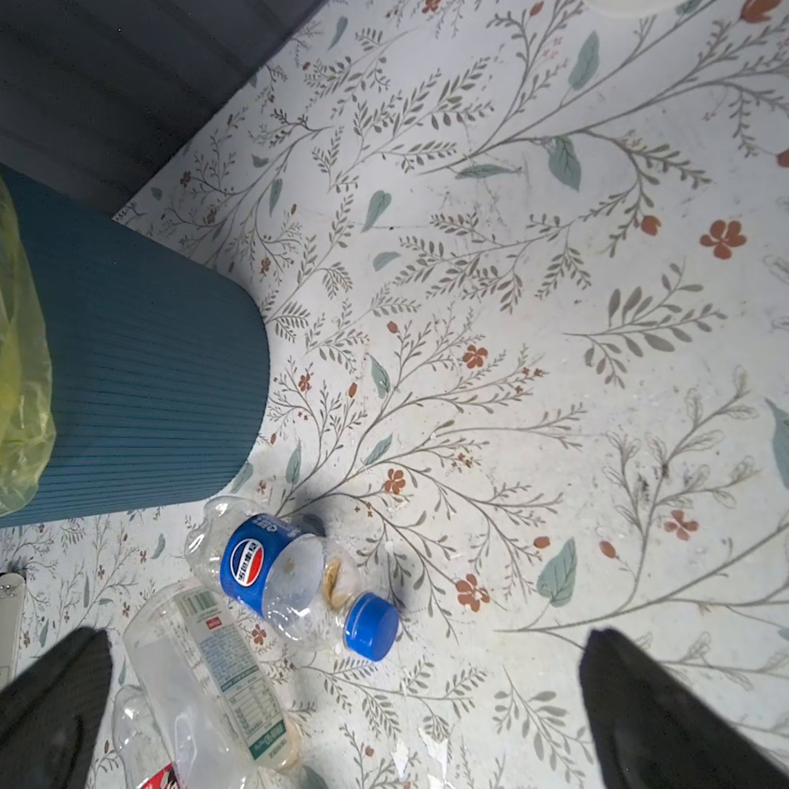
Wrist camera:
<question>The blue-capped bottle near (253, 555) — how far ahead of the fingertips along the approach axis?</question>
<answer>16.6 centimeters.</answer>
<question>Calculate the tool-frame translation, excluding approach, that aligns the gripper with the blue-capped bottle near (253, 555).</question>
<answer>Left 5.6 centimeters and down 14.3 centimeters.</answer>
